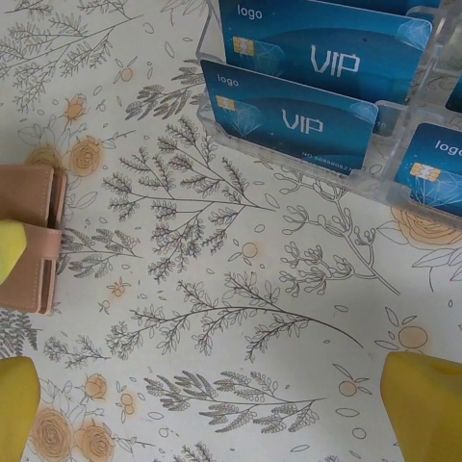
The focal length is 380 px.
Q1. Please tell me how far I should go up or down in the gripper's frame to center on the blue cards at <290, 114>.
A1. 0.047 meters up

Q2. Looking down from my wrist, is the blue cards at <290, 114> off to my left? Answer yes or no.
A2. no

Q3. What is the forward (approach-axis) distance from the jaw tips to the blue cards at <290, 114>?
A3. approximately 0.115 meters

